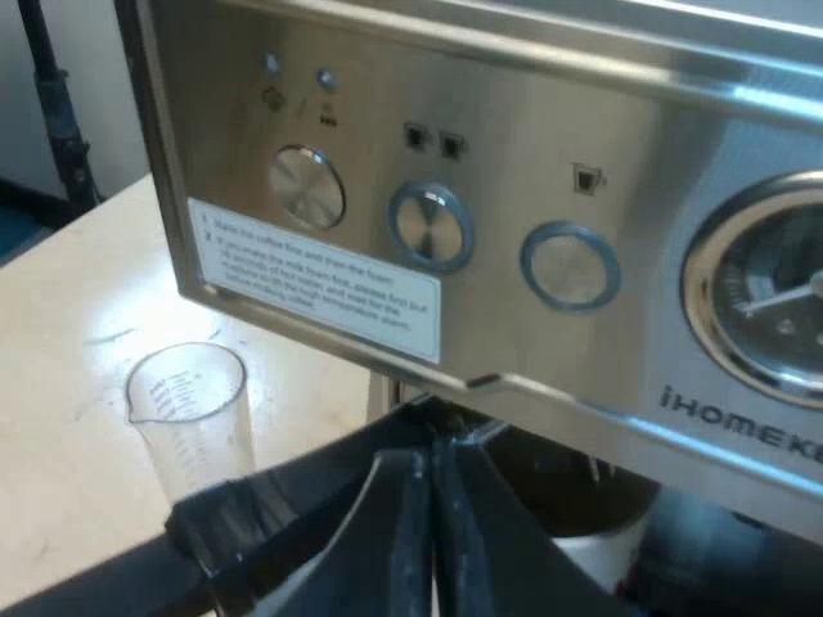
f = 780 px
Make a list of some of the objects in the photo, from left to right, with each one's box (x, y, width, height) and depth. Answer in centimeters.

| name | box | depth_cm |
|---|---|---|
| black metal stand | [18, 0, 84, 213] | 104.8 |
| silver espresso machine | [120, 0, 703, 614] | 14.7 |
| clear measuring cup | [126, 342, 129, 161] | 37.6 |
| white cup | [485, 427, 175, 168] | 26.1 |

